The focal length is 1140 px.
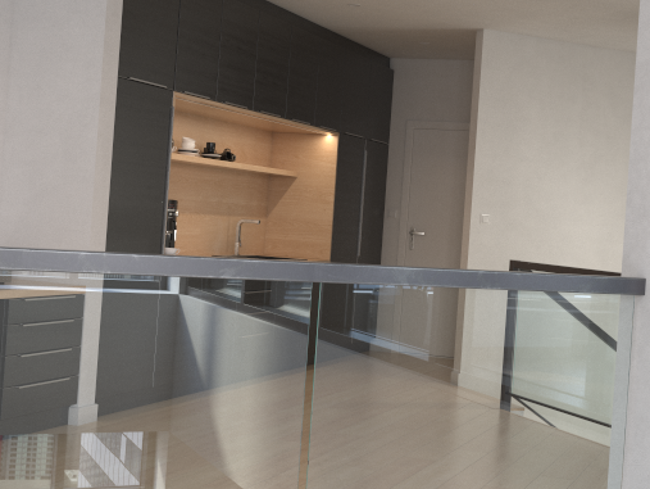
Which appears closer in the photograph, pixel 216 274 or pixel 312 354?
pixel 216 274

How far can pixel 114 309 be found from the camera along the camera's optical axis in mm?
2711

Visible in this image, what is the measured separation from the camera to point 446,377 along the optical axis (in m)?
3.05

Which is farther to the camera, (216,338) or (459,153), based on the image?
(459,153)

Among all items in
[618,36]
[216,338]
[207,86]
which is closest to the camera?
[216,338]

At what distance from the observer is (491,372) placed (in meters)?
3.10

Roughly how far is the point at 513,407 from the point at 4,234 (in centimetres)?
408

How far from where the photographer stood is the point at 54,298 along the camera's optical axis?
266cm

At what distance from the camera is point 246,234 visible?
927 centimetres

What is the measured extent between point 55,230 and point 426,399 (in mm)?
3773

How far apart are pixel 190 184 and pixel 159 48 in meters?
1.78

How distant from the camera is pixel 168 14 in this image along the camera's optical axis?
6.81 metres

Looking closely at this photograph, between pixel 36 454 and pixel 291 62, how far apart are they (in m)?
6.04

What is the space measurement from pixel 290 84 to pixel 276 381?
5752 mm

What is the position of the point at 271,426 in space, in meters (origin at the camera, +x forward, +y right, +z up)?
(2.87, -0.13, -0.45)

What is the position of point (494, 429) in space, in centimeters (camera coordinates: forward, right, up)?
(311, 47, -51)

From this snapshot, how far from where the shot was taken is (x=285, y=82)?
833cm

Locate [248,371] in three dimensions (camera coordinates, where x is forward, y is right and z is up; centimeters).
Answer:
(284, -19, -31)

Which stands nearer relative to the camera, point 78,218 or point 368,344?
point 368,344

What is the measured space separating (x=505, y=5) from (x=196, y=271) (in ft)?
17.3

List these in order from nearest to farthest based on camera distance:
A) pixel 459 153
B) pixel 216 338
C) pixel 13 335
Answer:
pixel 13 335 → pixel 216 338 → pixel 459 153

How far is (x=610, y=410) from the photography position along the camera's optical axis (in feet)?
10.7

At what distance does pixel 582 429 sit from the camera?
10.6ft
